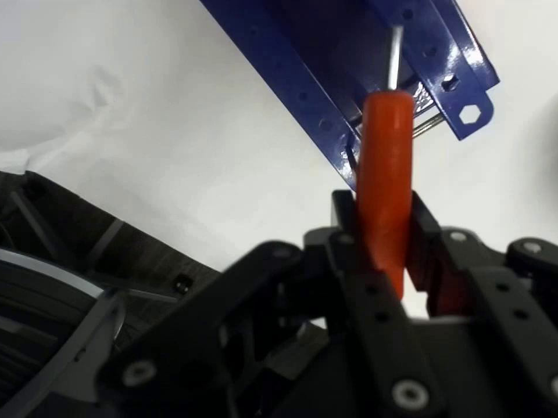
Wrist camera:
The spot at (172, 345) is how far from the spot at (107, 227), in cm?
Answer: About 136.8 centimeters.
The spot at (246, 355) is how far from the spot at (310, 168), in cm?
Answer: About 23.2 centimeters.
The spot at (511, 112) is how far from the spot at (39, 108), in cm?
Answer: About 35.1 centimeters.
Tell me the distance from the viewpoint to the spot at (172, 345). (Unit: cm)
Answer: About 8.5 centimeters.
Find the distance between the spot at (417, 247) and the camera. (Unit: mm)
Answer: About 140 millimeters.
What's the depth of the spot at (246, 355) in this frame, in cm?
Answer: About 10.3 centimeters.
